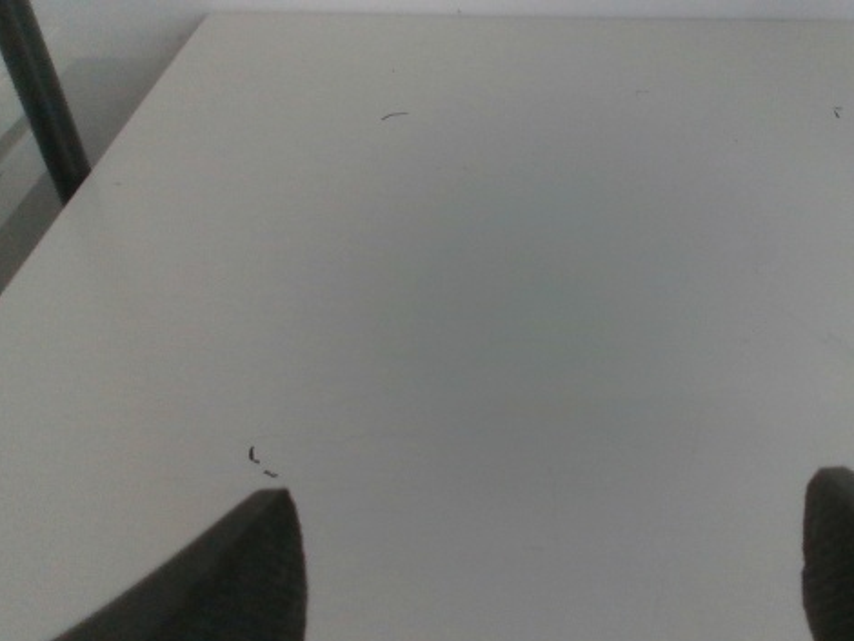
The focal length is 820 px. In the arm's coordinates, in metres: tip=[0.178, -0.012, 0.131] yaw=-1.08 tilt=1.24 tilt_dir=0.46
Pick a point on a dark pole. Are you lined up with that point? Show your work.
Dark pole: at (35, 91)
Where the gripper would land if lowered straight down: below the image
Gap right in the image ≈ -0.228 m
Gap up in the image ≈ 0.297 m
Image right, in the arm's axes = (cos(yaw), sin(yaw)) = (cos(-1.08), sin(-1.08)) = (0.471, -0.882)
Image up, in the arm's axes = (-sin(yaw), cos(yaw)) = (0.882, 0.471)
Move = gap right × image right + gap up × image up = -0.228 × (0.471, -0.882) + 0.297 × (0.882, 0.471) = (0.155, 0.341) m
Target = tip + move = (0.178, -0.012) + (0.155, 0.341) = (0.333, 0.329) m
Length of the move = √(0.155² + 0.341²) = 0.375 m
Lined up (within 0.02 m)? 0.375 ≥ 0.02, so no
